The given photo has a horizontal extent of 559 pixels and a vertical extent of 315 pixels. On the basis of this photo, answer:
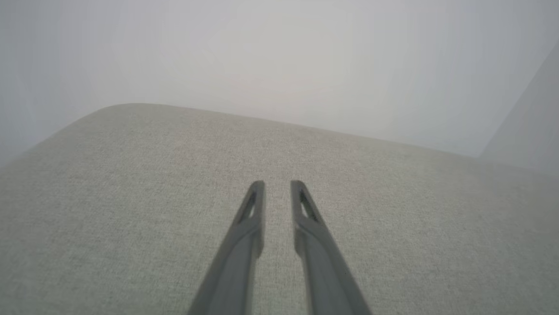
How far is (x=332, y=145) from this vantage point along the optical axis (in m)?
0.405

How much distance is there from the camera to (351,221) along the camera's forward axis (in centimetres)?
25.8

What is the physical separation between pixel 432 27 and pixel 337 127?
33.0cm

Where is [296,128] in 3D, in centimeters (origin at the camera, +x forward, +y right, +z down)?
(45.4, 3.4, -5.7)

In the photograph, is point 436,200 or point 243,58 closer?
point 436,200

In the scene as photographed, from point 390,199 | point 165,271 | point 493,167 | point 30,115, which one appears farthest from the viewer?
point 30,115

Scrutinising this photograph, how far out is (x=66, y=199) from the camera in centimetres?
23.3

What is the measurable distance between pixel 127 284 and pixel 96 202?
103mm

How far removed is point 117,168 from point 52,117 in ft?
1.984

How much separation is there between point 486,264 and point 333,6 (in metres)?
0.535

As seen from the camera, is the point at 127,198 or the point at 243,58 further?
the point at 243,58

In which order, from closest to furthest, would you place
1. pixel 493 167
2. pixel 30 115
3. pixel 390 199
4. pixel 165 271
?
1. pixel 165 271
2. pixel 390 199
3. pixel 493 167
4. pixel 30 115

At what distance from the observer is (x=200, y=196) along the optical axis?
258 mm

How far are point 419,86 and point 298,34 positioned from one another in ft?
1.148

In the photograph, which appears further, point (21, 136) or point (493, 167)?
point (21, 136)

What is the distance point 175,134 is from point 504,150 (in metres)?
0.943

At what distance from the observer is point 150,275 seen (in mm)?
185

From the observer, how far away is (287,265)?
0.209 m

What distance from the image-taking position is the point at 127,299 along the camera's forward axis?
6.67 inches

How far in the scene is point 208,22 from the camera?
20.93 inches

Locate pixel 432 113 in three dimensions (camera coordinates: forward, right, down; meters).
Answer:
(0.650, 0.436, -0.126)

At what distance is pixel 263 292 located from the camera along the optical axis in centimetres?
18.9

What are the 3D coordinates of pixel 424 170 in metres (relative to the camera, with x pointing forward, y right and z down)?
(0.380, 0.238, 0.021)
